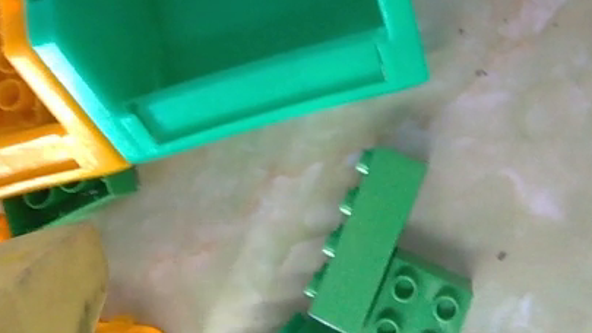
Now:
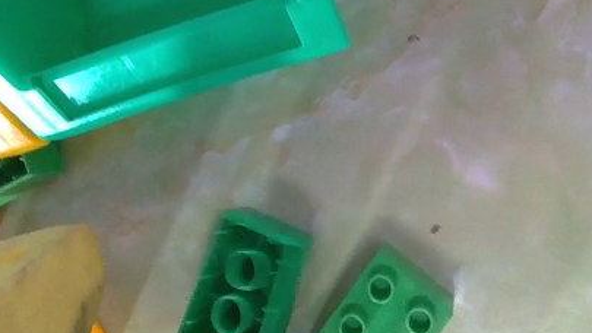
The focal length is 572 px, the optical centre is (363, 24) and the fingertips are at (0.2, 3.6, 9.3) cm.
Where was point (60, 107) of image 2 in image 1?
[151, 132]
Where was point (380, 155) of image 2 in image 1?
[449, 184]
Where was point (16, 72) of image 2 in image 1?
[114, 99]
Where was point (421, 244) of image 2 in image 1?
[488, 270]
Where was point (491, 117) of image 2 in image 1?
[555, 150]
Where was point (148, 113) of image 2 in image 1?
[229, 139]
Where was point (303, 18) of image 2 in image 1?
[391, 54]
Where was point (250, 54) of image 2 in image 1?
[336, 87]
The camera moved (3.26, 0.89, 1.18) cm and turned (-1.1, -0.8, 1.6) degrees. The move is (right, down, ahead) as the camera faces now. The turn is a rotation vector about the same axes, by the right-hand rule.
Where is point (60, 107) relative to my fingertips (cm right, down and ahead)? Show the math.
In image 1: (151, 132)
Lens distortion: small
With the camera's turn undone = (151, 132) rotated by (1.1, 0.8, -1.6) degrees = (164, 126)
Disparity in x = 164 - 60 = 104 px
Pixels from centre = 164 - 363 = -199 px
Depth = (focal length * move right - pixels from centre * move ahead) / disparity = (572 * 3.26 - (-199) * 1.18) / 104 = (1864.72 - (-234.82)) / 104 = 2099.54 / 104 = 20.2 cm
Right of the camera = (x - centre x) * depth / focal length = (60 - 363) * 20.2 / 572 = -10.7 cm
Down from the camera = (y - centre y) * depth / focal length = (107 - 24) * 20.2 / 572 = 2.9 cm
Offset = (right, down, depth) - fingertips = (-10.7, 2.9, 20.2) - (0.2, 3.6, 9.3) = (-10.9, -0.7, 10.9) cm
Is that point where the fingertips would close? no
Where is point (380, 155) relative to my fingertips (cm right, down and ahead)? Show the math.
In image 1: (449, 184)
Lens distortion: small
With the camera's turn undone = (449, 184) rotated by (1.1, 0.8, -1.6) degrees = (461, 170)
Disparity in x = 461 - 380 = 81 px
Pixels from centre = 461 - 363 = 98 px
Depth = (focal length * move right - pixels from centre * move ahead) / disparity = (572 * 3.26 - 98 * 1.18) / 81 = (1864.72 - 115.64) / 81 = 1749.08 / 81 = 21.6 cm
Right of the camera = (x - centre x) * depth / focal length = (380 - 363) * 21.6 / 572 = 0.6 cm
Down from the camera = (y - centre y) * depth / focal length = (155 - 24) * 21.6 / 572 = 4.9 cm
Offset = (right, down, depth) - fingertips = (0.6, 4.9, 21.6) - (0.2, 3.6, 9.3) = (0.4, 1.3, 12.3) cm
Is that point where the fingertips would close? no
